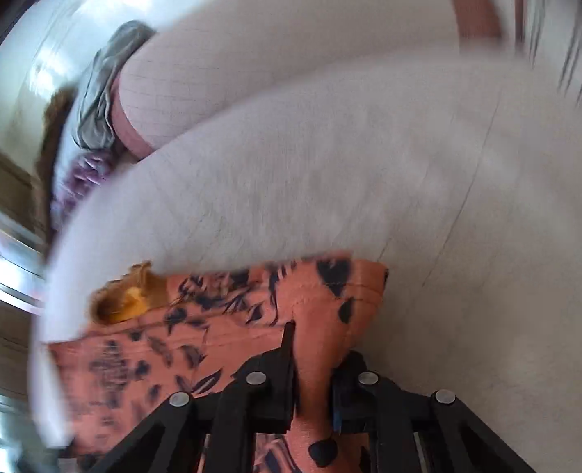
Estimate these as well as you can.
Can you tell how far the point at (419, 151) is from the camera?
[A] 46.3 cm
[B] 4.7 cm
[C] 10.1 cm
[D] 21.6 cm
[D] 21.6 cm

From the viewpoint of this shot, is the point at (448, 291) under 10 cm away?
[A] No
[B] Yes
[A] No

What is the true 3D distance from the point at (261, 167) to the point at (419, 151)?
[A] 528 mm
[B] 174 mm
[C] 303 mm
[B] 174 mm

